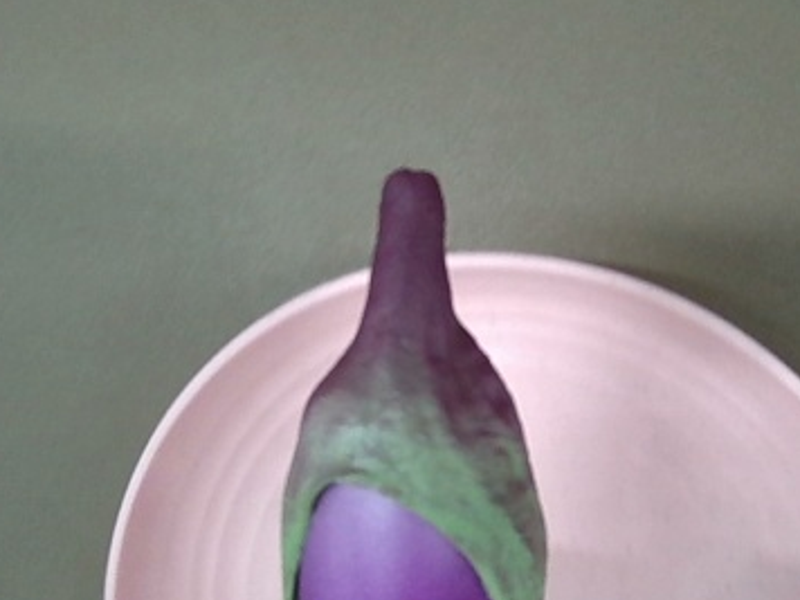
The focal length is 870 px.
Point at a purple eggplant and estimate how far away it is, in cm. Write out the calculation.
Pixel: (414, 540)
Edges: (284, 546), (544, 546)
Span in pixels = 544 − 284 = 260 px
Actual span ≈ 3.5 cm
Distance = focal length × actual span ÷ span in pixels = 870 × 3.5 ÷ 260 = 11.7 cm
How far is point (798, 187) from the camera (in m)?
0.20
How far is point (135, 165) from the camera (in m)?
0.23
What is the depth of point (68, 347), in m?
0.24
